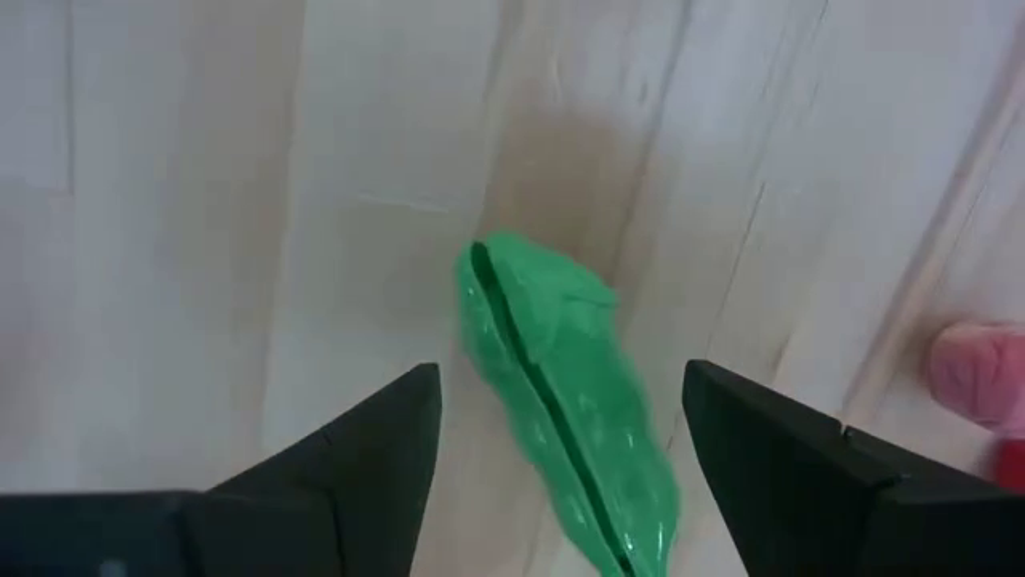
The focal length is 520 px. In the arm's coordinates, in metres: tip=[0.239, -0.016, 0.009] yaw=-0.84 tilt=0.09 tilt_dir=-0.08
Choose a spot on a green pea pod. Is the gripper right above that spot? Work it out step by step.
Green pea pod: pixel (559, 377)
Where the gripper would land: (565, 380)
Gap right in the picture ≈ -0.001 m
Gap up in the picture ≈ 0.002 m
Picture right, in the arm's axes = (cos(yaw), sin(yaw)) = (cos(-0.84), sin(-0.84)) = (0.667, -0.745)
Picture up, in the arm's axes = (-sin(yaw), cos(yaw)) = (0.745, 0.667)
Move = gap right × picture right + gap up × picture up = -0.001 × (0.667, -0.745) + 0.002 × (0.745, 0.667) = (0.001, 0.002) m
Target = tip + move = (0.239, -0.016) + (0.001, 0.002) = (0.240, -0.014) m
Distance to move = √(0.001² + 0.002²) = 0.002 m
Lined up (within 0.02 m)? 0.002 < 0.02, so yes
